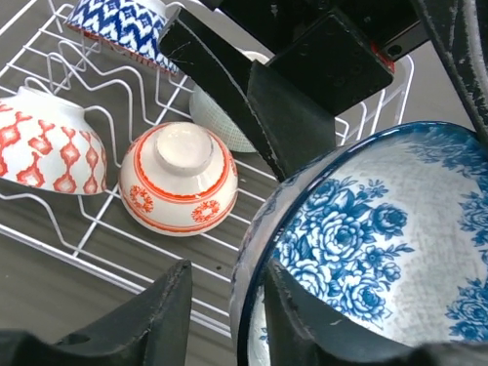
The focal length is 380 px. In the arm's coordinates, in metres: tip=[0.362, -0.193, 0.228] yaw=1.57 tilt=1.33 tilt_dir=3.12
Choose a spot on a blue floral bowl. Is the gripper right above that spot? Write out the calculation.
Blue floral bowl: at (397, 227)
Where the gripper would land: (203, 345)
Gap right in the image ≈ 0.074 m
Gap up in the image ≈ 0.021 m
Image right, in the arm's axes = (cos(yaw), sin(yaw)) = (cos(1.57), sin(1.57)) = (0.001, 1.000)
Image up, in the arm's axes = (-sin(yaw), cos(yaw)) = (-1.000, 0.001)
Move = gap right * image right + gap up * image up = 0.074 * (0.001, 1.000) + 0.021 * (-1.000, 0.001) = (-0.021, 0.074) m
New position = tip + move = (0.362, -0.193) + (-0.021, 0.074) = (0.341, -0.119) m
Length of the move = sqrt((-0.021)^2 + 0.074^2) = 0.077 m
Lined up (within 0.02 m)? 0.077 >= 0.02, so no
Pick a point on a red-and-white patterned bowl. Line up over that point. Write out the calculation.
Red-and-white patterned bowl: at (30, 138)
Where the gripper would land: (203, 345)
Gap right in the image ≈ -0.127 m
Gap up in the image ≈ 0.114 m
Image right, in the arm's axes = (cos(yaw), sin(yaw)) = (cos(1.57), sin(1.57)) = (0.001, 1.000)
Image up, in the arm's axes = (-sin(yaw), cos(yaw)) = (-1.000, 0.001)
Move = gap right * image right + gap up * image up = -0.127 * (0.001, 1.000) + 0.114 * (-1.000, 0.001) = (-0.114, -0.127) m
New position = tip + move = (0.362, -0.193) + (-0.114, -0.127) = (0.248, -0.320) m
Length of the move = sqrt((-0.114)^2 + (-0.127)^2) = 0.171 m
Lined up to begin with (within 0.02 m)? 0.171 >= 0.02, so no
